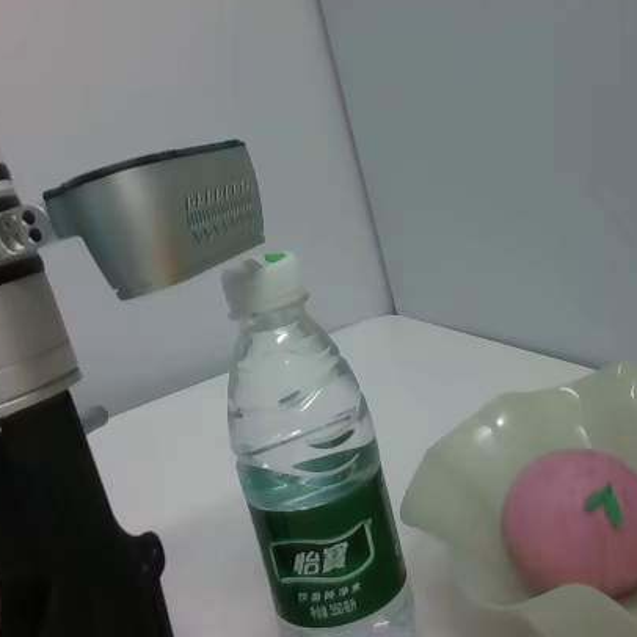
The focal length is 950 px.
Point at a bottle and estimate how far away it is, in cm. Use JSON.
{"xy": [314, 480], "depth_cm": 38.3}
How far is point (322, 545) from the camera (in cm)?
38.6
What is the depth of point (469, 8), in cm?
66.9
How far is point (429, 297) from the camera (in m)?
0.838
